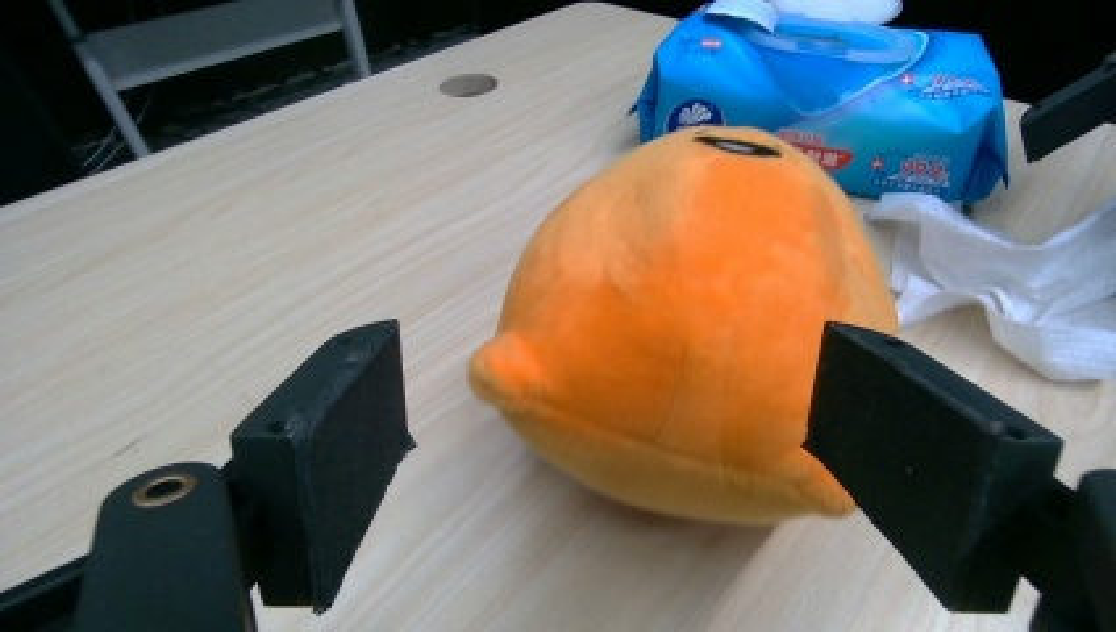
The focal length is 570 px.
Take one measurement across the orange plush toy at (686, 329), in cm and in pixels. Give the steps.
True size: about 12.6 cm
Opposite edges: (644, 505), (736, 129)
Apparent size = sqrt((736 - 644)^2 + (505 - 129)^2) = 387 px
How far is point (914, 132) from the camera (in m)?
0.305
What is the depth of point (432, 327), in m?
0.274
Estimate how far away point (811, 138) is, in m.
0.326
